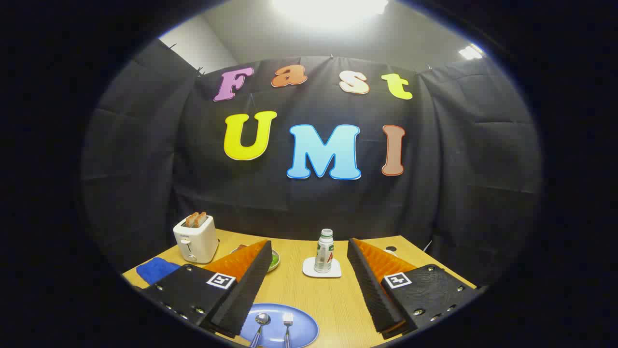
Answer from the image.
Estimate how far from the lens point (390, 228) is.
Its depth is about 74.7 centimeters.
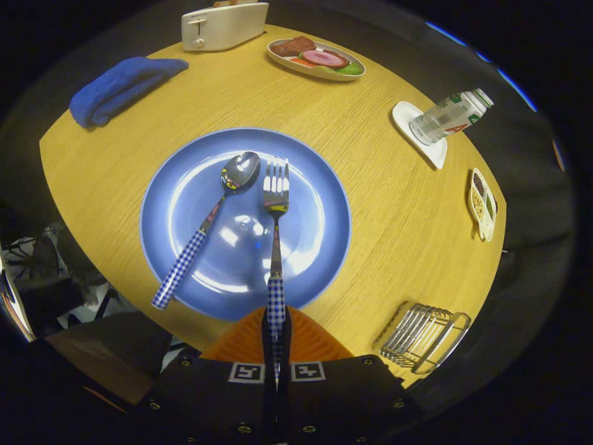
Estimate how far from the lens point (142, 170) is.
Its depth is about 16.8 centimeters.
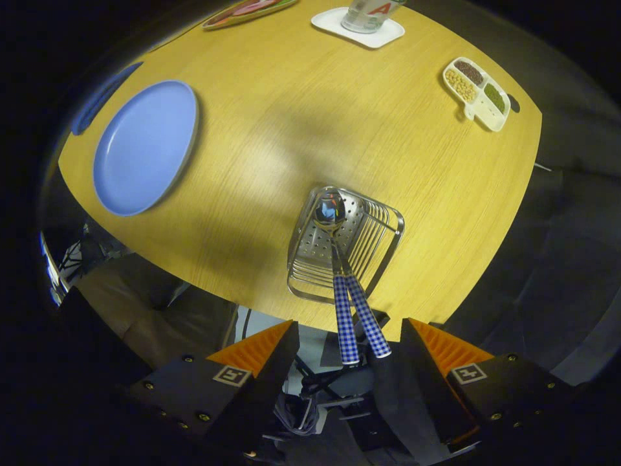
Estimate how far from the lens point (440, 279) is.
Its depth is about 29.6 centimeters.
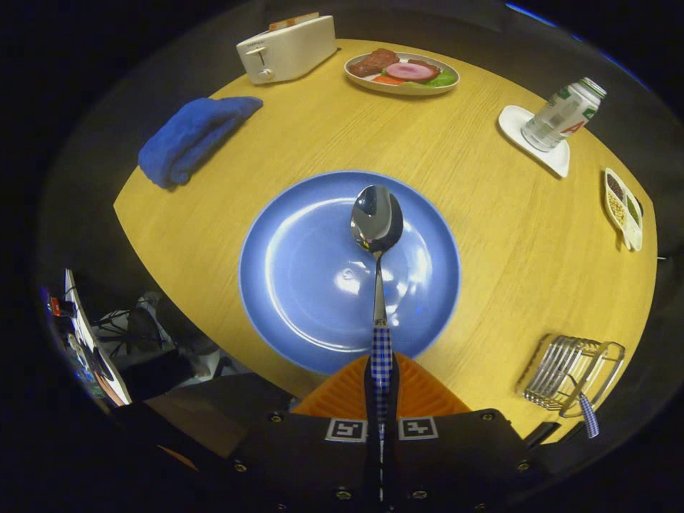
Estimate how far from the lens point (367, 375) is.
Its depth is about 10.7 centimeters.
